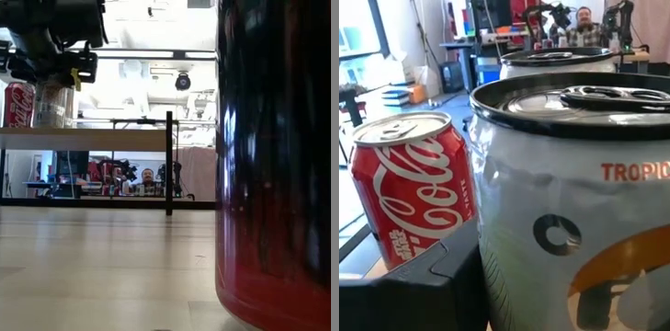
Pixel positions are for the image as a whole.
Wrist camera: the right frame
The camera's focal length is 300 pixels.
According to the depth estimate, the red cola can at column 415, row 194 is 16 cm from the camera.
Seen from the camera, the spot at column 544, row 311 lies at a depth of 6 cm.
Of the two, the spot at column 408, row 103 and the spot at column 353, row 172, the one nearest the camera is the spot at column 353, row 172.
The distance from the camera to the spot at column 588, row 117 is 7 cm.
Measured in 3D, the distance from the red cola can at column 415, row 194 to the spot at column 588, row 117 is 12 cm.
